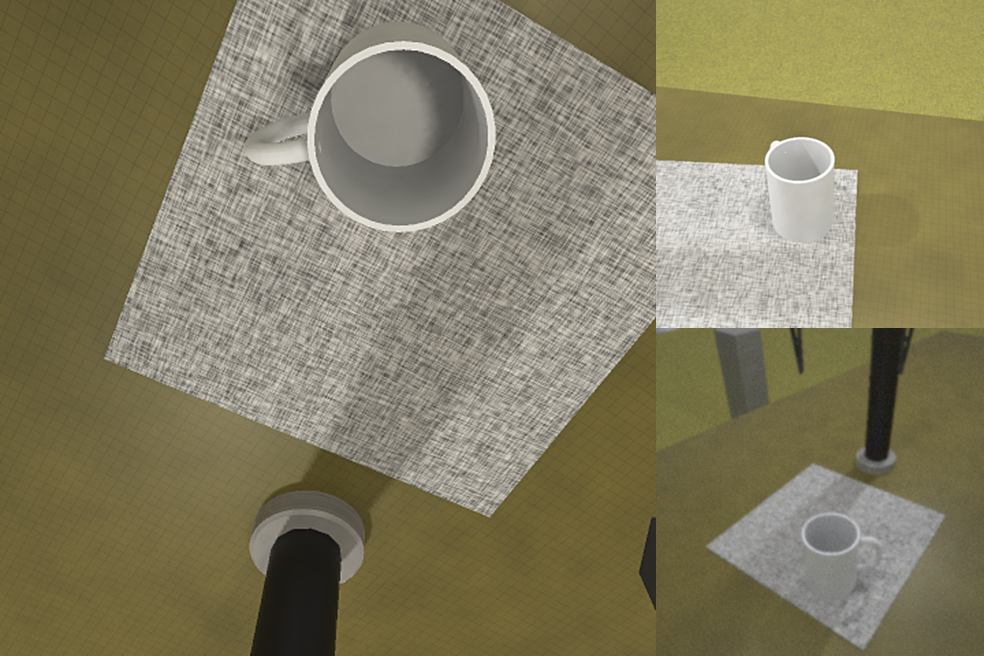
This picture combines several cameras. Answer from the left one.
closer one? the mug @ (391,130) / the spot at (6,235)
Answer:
The mug @ (391,130)
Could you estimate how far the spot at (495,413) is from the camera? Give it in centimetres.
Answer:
46.2 cm
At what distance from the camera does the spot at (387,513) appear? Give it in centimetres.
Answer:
52.0 cm
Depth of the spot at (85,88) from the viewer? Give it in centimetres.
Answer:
37.9 cm
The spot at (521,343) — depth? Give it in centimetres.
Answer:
43.4 cm
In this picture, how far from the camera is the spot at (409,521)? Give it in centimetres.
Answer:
52.2 cm
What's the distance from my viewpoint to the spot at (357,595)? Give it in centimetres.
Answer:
56.8 cm
